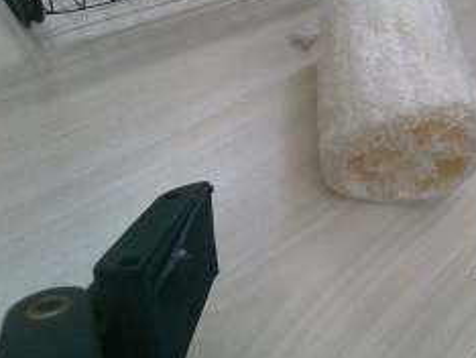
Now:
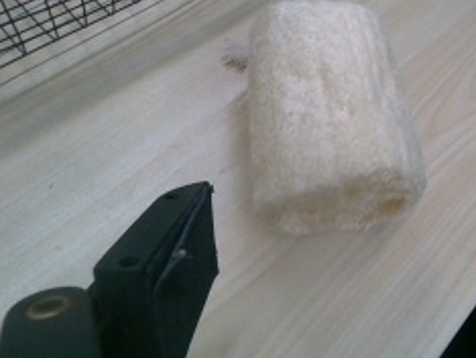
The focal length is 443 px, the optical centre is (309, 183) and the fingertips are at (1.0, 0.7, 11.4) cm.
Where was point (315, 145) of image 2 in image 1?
[394, 81]
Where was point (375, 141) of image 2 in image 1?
[452, 80]
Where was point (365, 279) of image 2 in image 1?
[415, 254]
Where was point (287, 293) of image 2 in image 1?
[342, 254]
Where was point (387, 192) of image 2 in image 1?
[456, 141]
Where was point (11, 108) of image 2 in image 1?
[91, 47]
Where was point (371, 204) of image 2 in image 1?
[436, 159]
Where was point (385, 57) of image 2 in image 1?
[452, 26]
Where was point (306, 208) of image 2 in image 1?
[374, 152]
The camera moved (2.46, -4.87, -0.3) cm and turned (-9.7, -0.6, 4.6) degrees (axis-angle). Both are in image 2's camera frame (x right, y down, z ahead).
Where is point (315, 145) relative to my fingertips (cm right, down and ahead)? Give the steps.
In image 1: (394, 81)
Lens distortion: small
With the camera's turn undone = (394, 81) rotated by (9.7, 0.6, -4.6) degrees = (392, -10)
Disparity in y = -10 - 145 = -155 px
Pixels from centre = -10 - 183 = -193 px
Depth = (focal length * move down - pixels from centre * move ahead) / disparity = (443 * (-4.87) - (-193) * (-0.3)) / (-155) = (-2157.41 - 57.9) / (-155) = -2215.31 / (-155) = 14.3 cm
Right of the camera = (x - centre x) * depth / focal length = (315 - 309) * 14.3 / 443 = 0.2 cm
Down from the camera = (y - centre y) * depth / focal length = (145 - 183) * 14.3 / 443 = -1.2 cm
Offset = (right, down, depth) - fingertips = (0.2, -1.2, 14.3) - (1.0, 0.7, 11.4) = (-0.8, -1.9, 2.9) cm
Would the fingertips close on that exact spot? no
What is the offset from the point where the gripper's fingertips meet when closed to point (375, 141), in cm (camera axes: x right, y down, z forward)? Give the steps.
In image 1: (452, 80)
Lens distortion: small
With the camera's turn undone = (452, 80) rotated by (9.7, 0.6, -4.6) degrees = (453, -16)
Disparity in y = -16 - 141 = -157 px
Pixels from centre = -16 - 183 = -199 px
Depth = (focal length * move down - pixels from centre * move ahead) / disparity = (443 * (-4.87) - (-199) * (-0.3)) / (-157) = (-2157.41 - 59.7) / (-157) = -2217.11 / (-157) = 14.1 cm
Right of the camera = (x - centre x) * depth / focal length = (375 - 309) * 14.1 / 443 = 2.1 cm
Down from the camera = (y - centre y) * depth / focal length = (141 - 183) * 14.1 / 443 = -1.3 cm
Offset = (right, down, depth) - fingertips = (2.1, -1.3, 14.1) - (1.0, 0.7, 11.4) = (1.1, -2.0, 2.7) cm
Would the fingertips close on that exact spot? no
